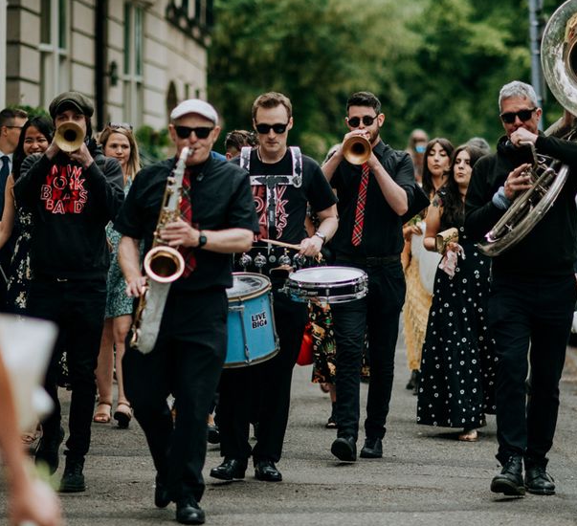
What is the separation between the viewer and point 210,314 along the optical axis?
6972mm

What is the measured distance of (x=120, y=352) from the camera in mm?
10823

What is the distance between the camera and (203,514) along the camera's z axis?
7023 mm

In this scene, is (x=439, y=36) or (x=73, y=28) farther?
(x=439, y=36)

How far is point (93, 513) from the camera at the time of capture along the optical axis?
285 inches

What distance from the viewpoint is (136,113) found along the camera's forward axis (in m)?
24.1

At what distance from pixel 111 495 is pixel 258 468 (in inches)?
36.8

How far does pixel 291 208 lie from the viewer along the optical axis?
826 cm

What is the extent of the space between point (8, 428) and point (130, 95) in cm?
2065

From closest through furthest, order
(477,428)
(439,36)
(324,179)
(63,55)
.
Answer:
(324,179) → (477,428) → (63,55) → (439,36)

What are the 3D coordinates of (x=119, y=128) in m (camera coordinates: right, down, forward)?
(-1.16, -0.92, 10.30)

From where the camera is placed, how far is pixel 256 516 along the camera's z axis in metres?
7.23

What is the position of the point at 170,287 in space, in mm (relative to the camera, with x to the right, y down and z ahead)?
(-544, 113, 6966)

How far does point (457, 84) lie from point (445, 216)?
3775cm

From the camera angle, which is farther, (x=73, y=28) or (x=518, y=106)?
(x=73, y=28)

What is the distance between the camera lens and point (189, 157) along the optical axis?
7.00m

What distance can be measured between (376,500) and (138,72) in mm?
17315

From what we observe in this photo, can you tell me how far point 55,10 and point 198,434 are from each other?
12.9 meters

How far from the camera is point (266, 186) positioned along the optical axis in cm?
825

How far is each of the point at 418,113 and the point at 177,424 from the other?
135ft

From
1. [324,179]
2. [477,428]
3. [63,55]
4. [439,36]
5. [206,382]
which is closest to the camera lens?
[206,382]

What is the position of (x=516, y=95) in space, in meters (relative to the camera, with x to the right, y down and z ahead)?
(1.16, -0.86, 7.74)
